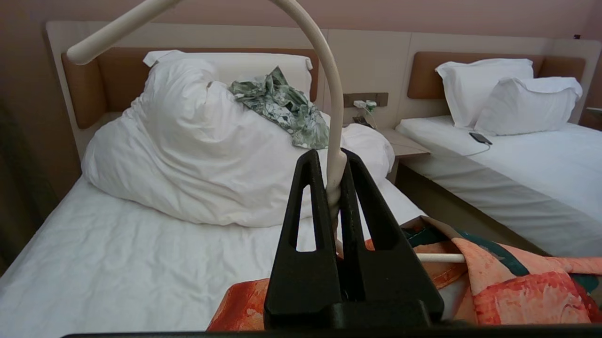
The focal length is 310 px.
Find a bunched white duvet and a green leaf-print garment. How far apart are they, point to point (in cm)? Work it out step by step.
Bunched white duvet: at (188, 155), depth ≈ 90.7 cm
Green leaf-print garment: at (282, 105), depth ≈ 96.9 cm
Gap across the image ≈ 31.9 cm
Depth gap = 96.9 - 90.7 = 6.2 cm
Distance = sqrt(gap across the image^2 + depth gap^2) = sqrt(31.9^2 + 6.2^2) = 32.5 cm
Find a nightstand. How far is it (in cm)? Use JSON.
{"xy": [405, 148], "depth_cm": 175.7}
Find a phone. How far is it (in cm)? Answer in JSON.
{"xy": [479, 137], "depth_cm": 170.0}
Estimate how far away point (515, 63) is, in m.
2.036
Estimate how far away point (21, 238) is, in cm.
123.7
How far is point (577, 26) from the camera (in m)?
2.194
